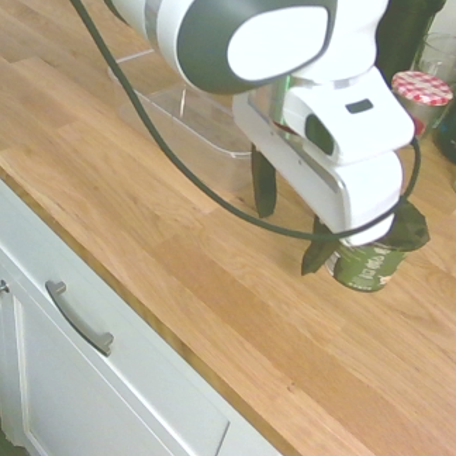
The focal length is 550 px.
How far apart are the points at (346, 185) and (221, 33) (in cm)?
15.9
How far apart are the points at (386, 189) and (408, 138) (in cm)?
4.0
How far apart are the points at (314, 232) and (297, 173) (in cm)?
5.9
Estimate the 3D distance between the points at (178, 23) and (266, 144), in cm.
21.6
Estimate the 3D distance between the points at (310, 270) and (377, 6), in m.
0.258
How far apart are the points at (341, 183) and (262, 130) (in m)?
0.118
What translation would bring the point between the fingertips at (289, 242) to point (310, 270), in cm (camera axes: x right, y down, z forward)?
0.8, 1.9, -4.9
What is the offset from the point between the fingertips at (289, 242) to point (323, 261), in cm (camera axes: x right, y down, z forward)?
1.8, 0.9, -5.5
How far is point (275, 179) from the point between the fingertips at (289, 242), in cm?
6.8
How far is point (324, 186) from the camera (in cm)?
44.2
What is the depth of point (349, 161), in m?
0.385
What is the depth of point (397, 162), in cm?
40.4
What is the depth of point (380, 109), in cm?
40.2
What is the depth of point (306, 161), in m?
0.459
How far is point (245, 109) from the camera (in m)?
0.541
